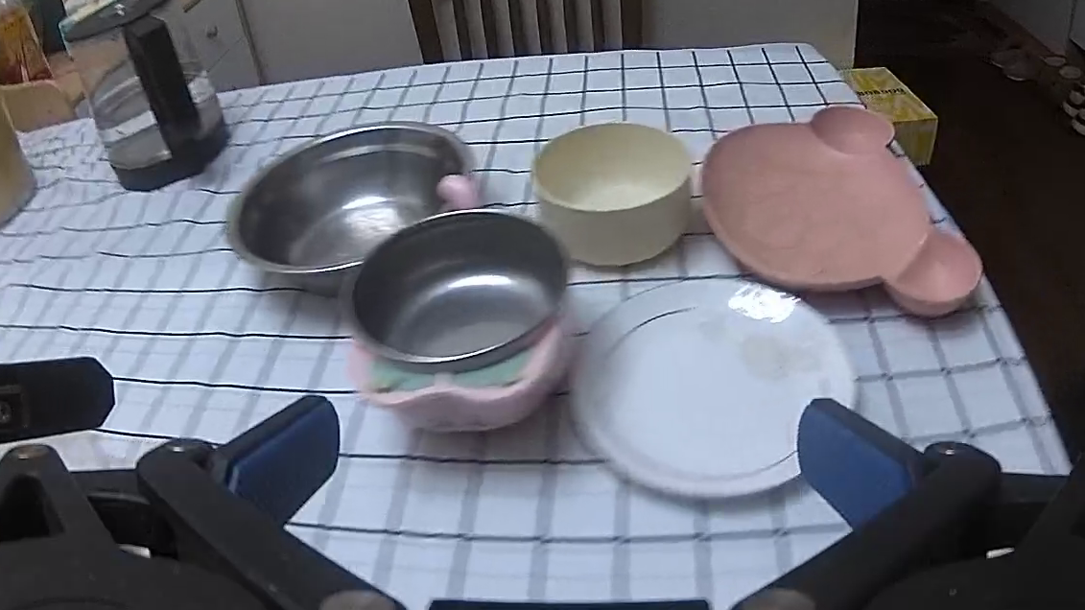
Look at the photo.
white plate (x, y) - (712, 381)
pixel of the pink bowl - (462, 314)
